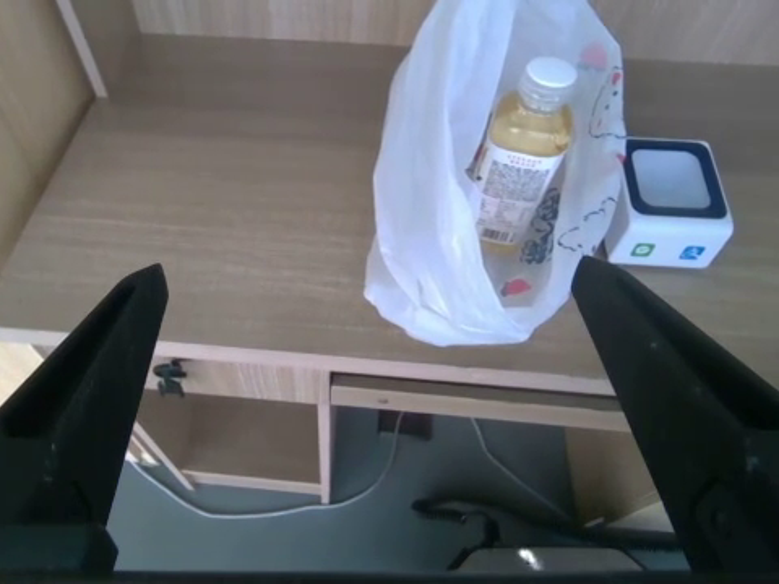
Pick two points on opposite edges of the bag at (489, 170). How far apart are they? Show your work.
True size ≈ 19.6 cm
Endpoints: (376, 162), (621, 181)
Size in pixels = √((621 - 376)² + (181 - 162)²) = 246 px
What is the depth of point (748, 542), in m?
0.075
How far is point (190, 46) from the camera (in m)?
0.690
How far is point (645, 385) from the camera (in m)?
0.101
